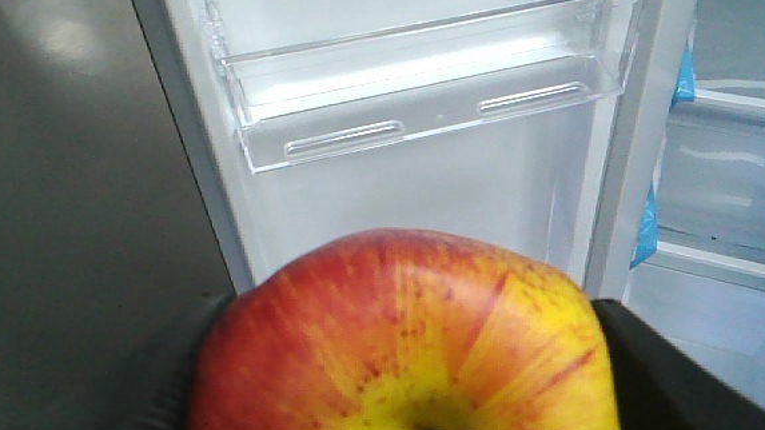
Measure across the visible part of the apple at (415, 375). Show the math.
Real size ≈ 5.8 cm
Endpoints: (195, 375), (610, 375)
Size in pixels = 610 − 195 = 415 px
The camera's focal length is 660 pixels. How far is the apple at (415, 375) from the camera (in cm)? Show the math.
Distance = focal length × real size ÷ size in pixels = 660 × 5.8 ÷ 415 = 9.2 cm
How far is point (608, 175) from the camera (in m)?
0.62
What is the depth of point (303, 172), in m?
0.53
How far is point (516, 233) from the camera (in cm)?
66.3
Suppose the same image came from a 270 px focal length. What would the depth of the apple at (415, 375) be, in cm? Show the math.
Distance = focal length × real size ÷ size in pixels = 270 × 5.8 ÷ 415 = 3.8 cm
